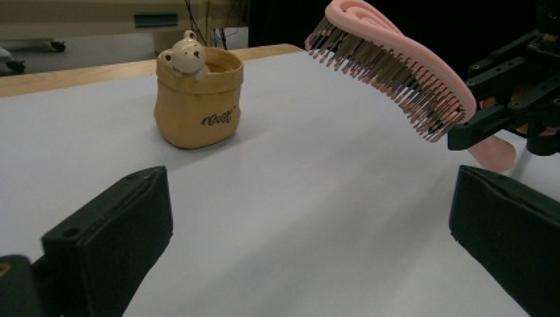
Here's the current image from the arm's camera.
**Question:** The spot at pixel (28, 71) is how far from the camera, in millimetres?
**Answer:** 1489 millimetres.

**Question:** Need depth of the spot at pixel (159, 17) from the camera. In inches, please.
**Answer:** 54.6 inches.

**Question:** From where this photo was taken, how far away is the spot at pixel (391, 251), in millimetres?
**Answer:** 229 millimetres.

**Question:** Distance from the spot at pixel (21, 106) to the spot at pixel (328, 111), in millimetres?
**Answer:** 348 millimetres.

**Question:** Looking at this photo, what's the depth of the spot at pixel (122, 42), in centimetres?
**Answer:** 201.4 centimetres.

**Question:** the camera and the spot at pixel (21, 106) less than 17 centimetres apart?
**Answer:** No.

